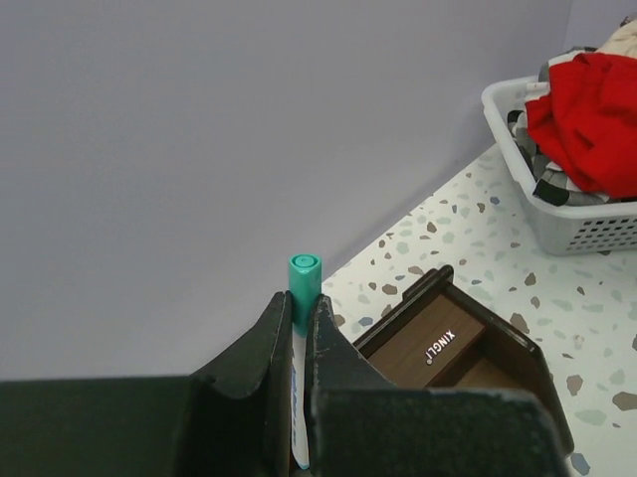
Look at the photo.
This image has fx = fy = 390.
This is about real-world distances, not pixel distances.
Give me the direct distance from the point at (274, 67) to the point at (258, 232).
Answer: 6.2 inches
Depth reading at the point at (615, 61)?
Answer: 15.0 inches
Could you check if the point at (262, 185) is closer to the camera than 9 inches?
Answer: No
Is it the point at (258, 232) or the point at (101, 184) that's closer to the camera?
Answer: The point at (101, 184)
